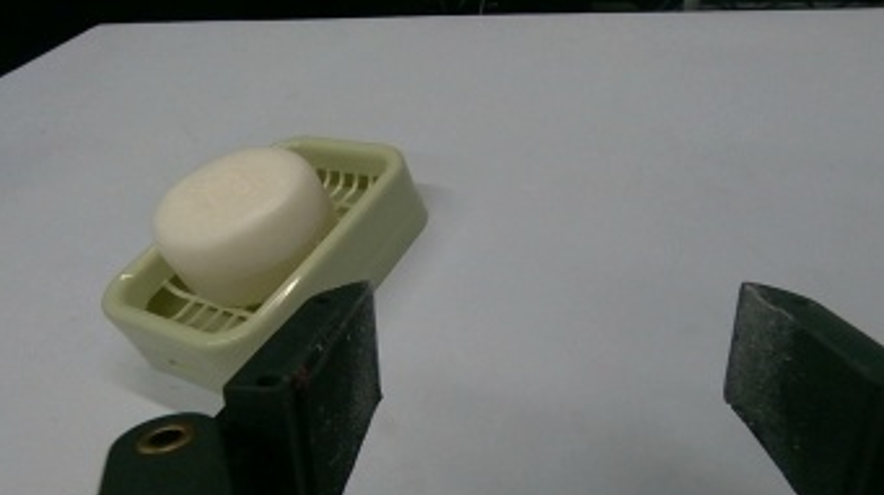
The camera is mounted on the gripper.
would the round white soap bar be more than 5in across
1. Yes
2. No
2
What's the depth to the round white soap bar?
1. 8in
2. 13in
1
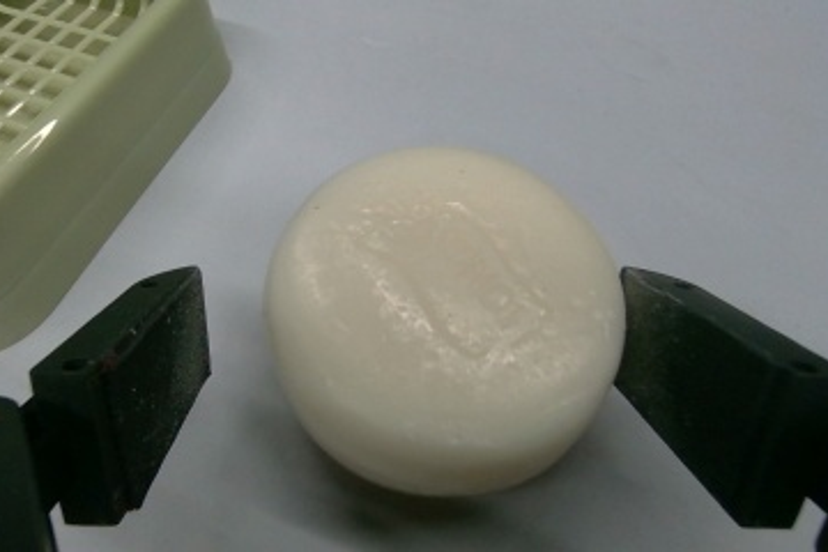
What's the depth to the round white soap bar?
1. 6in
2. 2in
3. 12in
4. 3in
4
